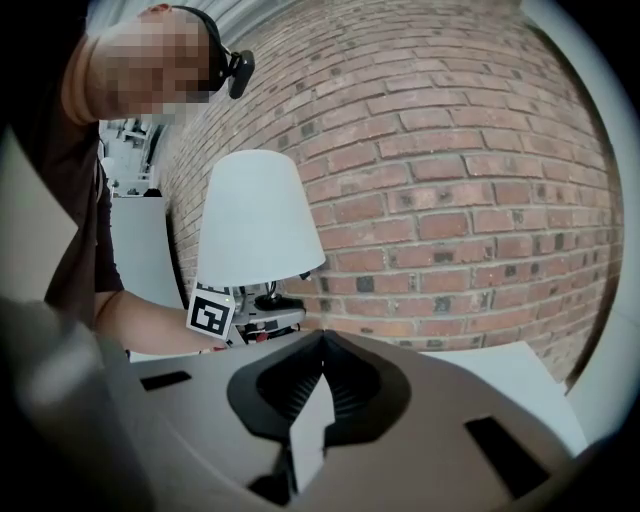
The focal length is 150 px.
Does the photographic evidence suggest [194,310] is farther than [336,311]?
No

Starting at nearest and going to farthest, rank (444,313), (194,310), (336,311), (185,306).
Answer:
(194,310), (444,313), (336,311), (185,306)

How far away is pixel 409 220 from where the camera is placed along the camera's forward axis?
288mm

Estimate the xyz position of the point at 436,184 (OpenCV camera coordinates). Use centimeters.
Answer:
(23.2, -14.9, 25.0)

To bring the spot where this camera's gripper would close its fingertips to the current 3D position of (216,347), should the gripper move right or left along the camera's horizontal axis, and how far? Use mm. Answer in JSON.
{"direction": "left", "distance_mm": 188}

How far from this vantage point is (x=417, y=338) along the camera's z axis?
32.1cm

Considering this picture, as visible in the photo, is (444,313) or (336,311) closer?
(444,313)

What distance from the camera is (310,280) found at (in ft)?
1.362

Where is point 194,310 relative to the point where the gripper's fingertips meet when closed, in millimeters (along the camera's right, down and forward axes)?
(-176, 23, 63)

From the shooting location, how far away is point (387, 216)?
0.305 m

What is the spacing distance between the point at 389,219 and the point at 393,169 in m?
0.109

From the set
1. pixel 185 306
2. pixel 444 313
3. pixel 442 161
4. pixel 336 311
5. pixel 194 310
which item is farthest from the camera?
pixel 185 306

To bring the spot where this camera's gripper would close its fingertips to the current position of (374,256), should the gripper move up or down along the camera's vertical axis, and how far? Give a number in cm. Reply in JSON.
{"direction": "up", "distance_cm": 5.4}

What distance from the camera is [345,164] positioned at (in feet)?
1.038

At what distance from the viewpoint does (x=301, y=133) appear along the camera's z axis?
34.0 centimetres

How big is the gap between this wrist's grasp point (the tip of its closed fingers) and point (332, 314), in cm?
32.1

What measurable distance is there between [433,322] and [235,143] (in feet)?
2.773

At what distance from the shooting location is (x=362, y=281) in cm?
35.5

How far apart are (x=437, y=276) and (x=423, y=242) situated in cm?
8.3

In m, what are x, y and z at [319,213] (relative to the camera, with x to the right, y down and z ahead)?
(-0.010, -0.108, 0.366)

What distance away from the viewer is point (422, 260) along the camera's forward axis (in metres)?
0.292

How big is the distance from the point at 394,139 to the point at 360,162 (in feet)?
0.304

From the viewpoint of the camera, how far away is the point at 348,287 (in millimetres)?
373

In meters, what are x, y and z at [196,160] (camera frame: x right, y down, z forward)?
(-0.669, -0.510, 0.575)

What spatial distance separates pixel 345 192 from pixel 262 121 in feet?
1.291

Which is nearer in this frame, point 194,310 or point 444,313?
point 194,310

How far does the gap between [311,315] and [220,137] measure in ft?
2.629
